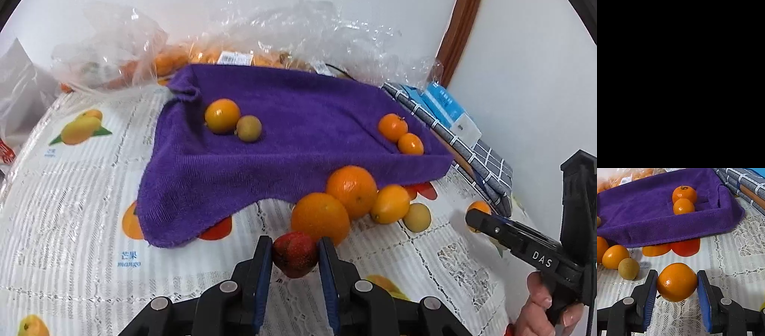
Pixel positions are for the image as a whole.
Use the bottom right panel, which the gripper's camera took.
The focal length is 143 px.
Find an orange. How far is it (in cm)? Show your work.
Pixel: (676, 281)
Opposite edges: (662, 297), (691, 268)
Size in the image = √((691 − 662)² + (297 − 268)²) = 41 px
Physical size ≈ 3.2 cm
Depth = focal length × physical size ÷ size in the image = 143 × 3.2 ÷ 41 = 11.2 cm
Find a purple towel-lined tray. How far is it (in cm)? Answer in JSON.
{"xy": [651, 200], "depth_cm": 30.3}
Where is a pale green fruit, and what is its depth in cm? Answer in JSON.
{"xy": [628, 268], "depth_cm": 15.9}
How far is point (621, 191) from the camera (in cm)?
36.2
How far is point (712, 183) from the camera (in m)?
0.261
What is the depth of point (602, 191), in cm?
44.7
